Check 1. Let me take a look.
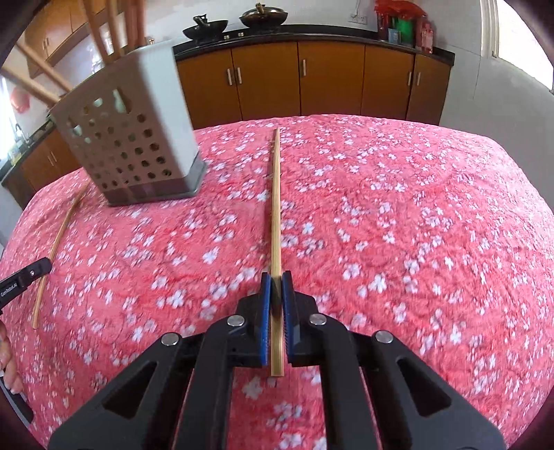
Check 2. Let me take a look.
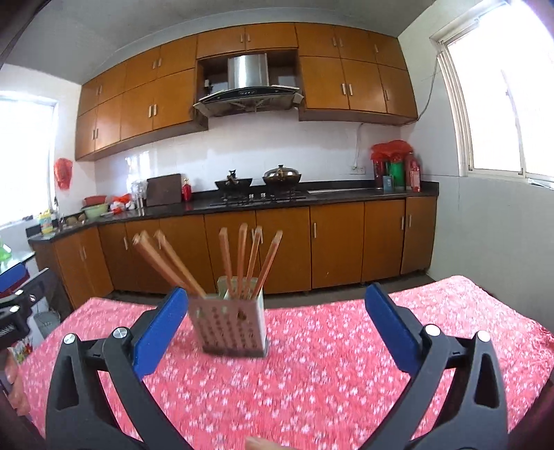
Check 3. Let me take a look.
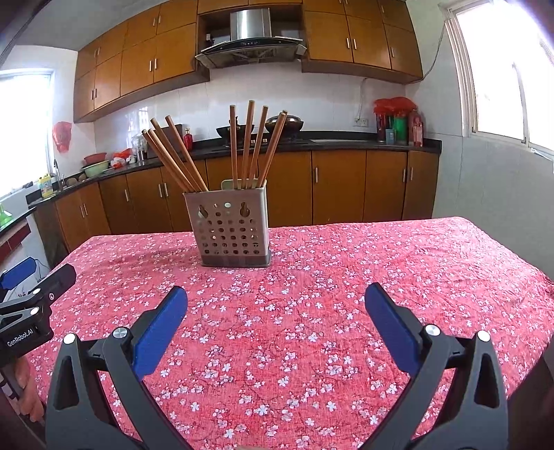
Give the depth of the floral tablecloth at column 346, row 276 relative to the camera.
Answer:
About 12.6 inches
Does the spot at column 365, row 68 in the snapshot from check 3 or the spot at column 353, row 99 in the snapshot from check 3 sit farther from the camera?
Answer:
The spot at column 353, row 99 in the snapshot from check 3
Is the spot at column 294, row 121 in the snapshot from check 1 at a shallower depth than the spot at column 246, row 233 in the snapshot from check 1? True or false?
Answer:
False
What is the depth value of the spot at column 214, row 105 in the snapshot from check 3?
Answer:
About 67.7 inches
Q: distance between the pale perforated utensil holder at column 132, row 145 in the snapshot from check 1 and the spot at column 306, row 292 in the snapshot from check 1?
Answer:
About 6.9 inches
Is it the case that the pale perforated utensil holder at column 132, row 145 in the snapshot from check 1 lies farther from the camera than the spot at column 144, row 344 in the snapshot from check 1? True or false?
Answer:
True
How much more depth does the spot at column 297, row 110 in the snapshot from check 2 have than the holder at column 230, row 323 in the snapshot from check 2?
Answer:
About 58.9 inches
